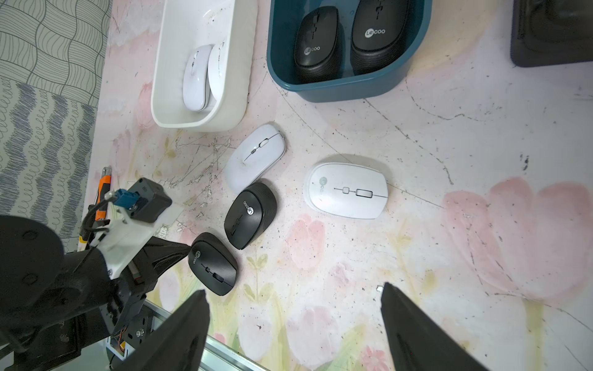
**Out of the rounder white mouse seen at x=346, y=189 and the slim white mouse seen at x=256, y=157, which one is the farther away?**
the slim white mouse

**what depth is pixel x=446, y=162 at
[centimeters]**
about 21.4 centimeters

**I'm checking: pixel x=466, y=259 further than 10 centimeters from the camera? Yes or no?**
yes

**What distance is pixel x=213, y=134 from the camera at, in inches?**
about 14.5 inches

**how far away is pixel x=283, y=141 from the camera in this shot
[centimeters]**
about 29.0 centimeters

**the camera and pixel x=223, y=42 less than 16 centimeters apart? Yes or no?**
no

